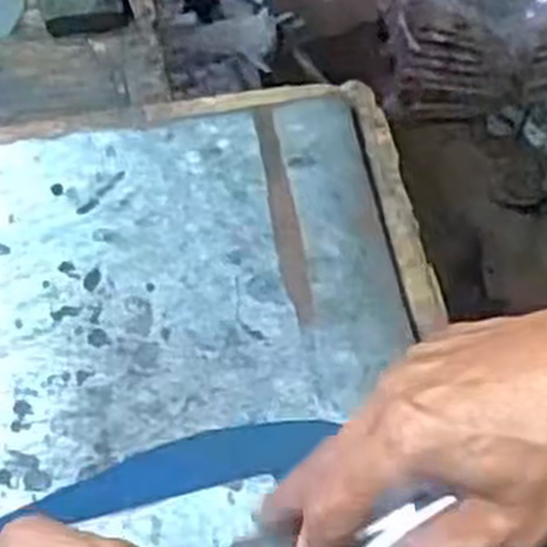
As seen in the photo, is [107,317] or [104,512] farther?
[107,317]

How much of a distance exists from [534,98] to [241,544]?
58.23 inches

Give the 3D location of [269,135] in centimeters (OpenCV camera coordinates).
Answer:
(-0.3, -7.5, 55.1)

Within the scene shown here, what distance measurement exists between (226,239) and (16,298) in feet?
0.353

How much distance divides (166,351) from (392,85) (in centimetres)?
152.0

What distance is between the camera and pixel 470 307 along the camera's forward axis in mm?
1703

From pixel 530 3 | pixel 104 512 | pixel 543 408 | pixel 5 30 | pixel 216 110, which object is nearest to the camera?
pixel 543 408

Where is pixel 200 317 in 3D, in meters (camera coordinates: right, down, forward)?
(-0.035, 0.021, 0.491)

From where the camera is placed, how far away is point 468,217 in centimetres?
178.3

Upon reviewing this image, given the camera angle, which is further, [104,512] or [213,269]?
[213,269]

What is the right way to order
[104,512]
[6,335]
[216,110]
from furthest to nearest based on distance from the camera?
[216,110]
[6,335]
[104,512]

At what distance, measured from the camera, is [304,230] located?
519 millimetres

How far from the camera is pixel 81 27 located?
2.153ft

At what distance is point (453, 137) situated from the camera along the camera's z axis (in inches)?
70.92

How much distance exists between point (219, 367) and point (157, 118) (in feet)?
0.525

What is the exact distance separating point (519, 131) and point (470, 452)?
1.513m

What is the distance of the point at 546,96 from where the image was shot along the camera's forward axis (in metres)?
1.764

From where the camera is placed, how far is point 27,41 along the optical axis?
653 millimetres

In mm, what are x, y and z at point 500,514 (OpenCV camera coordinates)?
(74, 78, 345)

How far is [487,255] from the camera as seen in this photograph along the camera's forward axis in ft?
5.767

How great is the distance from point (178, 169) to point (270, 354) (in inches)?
4.78

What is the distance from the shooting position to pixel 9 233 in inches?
20.45

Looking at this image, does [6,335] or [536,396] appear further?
[6,335]
